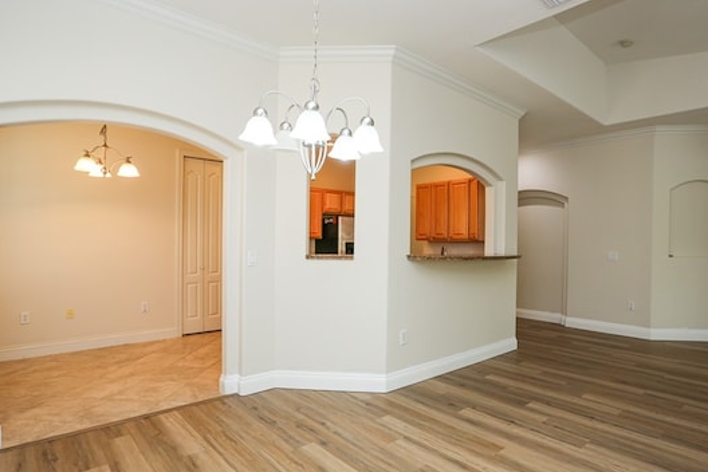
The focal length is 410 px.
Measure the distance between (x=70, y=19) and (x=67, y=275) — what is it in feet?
10.6

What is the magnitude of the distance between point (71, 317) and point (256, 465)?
3.83 m

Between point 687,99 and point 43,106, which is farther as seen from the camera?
point 687,99

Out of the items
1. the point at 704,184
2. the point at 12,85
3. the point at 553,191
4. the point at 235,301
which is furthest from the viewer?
the point at 553,191

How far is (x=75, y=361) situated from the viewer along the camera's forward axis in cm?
462

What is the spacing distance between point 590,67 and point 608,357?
143 inches

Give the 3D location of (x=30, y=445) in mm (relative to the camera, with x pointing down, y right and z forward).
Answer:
(1367, -2100, 2702)

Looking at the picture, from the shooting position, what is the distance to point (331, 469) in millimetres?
2414

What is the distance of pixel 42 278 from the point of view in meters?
4.86

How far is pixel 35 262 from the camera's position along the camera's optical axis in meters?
4.82

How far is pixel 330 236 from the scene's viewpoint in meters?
6.52

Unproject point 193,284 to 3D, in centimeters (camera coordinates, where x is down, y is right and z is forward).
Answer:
(72, -231, 604)

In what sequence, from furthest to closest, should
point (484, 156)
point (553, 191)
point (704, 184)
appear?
point (553, 191), point (704, 184), point (484, 156)

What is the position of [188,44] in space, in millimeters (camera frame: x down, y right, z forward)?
(-1506, -1305, 3386)

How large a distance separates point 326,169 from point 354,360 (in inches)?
163

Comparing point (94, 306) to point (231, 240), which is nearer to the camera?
point (231, 240)

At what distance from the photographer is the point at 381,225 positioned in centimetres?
374

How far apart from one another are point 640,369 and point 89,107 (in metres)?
5.71

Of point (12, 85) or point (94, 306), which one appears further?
point (94, 306)

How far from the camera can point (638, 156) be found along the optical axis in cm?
597

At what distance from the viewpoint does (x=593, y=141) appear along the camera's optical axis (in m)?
6.42

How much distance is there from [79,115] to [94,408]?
7.39ft

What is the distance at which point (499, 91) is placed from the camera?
15.3 feet
